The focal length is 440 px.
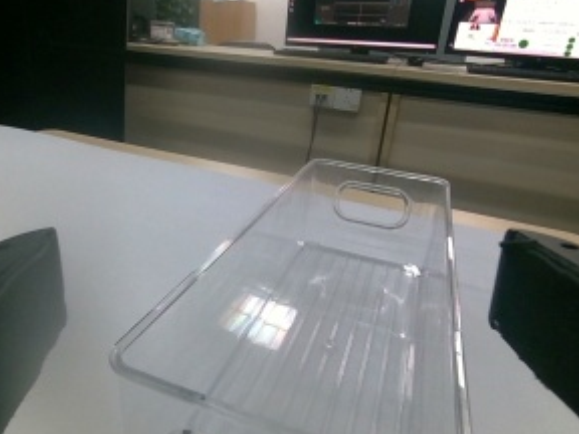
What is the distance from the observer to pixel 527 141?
1406 millimetres

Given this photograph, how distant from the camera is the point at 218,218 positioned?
1.308ft

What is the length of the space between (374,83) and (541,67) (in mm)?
597

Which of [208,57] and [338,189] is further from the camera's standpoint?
[208,57]

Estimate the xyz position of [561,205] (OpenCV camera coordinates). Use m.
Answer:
(0.830, -0.035, 1.446)

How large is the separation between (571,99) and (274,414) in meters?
1.435

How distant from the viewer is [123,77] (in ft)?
4.437

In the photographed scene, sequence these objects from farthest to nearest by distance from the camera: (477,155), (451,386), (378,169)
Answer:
(477,155) > (378,169) > (451,386)

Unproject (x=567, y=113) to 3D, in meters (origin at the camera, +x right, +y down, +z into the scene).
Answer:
(0.787, -0.297, 1.340)

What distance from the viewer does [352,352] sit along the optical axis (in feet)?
0.819

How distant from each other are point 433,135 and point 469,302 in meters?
1.254

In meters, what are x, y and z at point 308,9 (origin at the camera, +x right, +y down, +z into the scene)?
(0.074, -0.840, 1.768)

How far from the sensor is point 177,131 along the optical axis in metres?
1.709

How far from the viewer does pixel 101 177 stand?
461 mm

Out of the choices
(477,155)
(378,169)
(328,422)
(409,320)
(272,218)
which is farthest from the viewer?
(477,155)

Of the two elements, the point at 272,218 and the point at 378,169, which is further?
the point at 378,169

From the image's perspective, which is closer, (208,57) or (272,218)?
(272,218)

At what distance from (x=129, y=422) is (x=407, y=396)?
0.146 meters

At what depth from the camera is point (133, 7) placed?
1818 mm

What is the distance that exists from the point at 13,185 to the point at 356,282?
355 millimetres

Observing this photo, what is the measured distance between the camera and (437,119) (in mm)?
1458

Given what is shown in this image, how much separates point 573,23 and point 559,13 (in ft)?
0.176

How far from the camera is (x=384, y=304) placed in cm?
29.7
